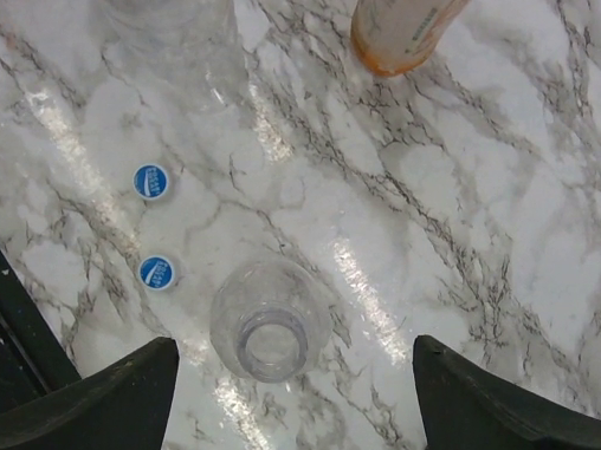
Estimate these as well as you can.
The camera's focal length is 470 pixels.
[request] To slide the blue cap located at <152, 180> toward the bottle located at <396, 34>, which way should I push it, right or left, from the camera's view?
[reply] right
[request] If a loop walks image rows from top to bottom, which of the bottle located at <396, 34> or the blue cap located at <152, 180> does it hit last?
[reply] the blue cap
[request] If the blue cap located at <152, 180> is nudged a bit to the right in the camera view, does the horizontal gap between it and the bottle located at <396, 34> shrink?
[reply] yes
